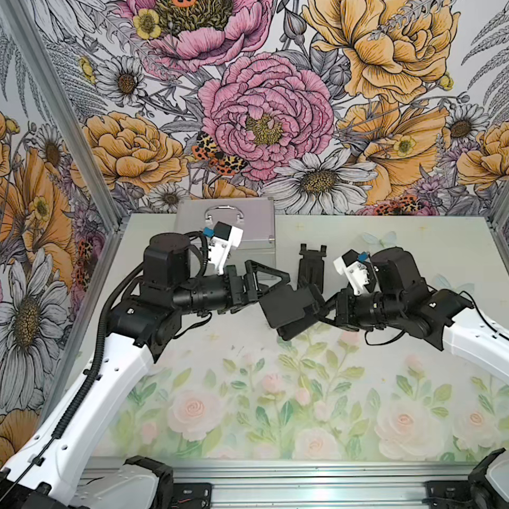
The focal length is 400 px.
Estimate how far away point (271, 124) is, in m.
1.029
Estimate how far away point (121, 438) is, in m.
0.838
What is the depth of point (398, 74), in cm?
94.1
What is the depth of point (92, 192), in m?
1.155
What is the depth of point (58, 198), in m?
0.986
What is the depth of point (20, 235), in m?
0.847
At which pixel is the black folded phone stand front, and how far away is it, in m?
(311, 268), 1.029 m
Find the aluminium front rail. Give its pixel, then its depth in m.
(113, 491), 0.550 m
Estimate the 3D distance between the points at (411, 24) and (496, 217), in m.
0.672
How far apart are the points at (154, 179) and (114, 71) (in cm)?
31.4
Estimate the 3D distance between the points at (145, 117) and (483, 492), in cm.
106.2
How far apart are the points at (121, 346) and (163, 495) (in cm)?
32.0
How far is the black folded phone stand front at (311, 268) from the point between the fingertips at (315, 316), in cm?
25.7
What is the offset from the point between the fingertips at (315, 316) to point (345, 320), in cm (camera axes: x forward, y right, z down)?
-10.1, 4.4, -0.8
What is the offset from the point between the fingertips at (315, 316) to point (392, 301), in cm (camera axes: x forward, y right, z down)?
-11.7, 12.0, -4.3
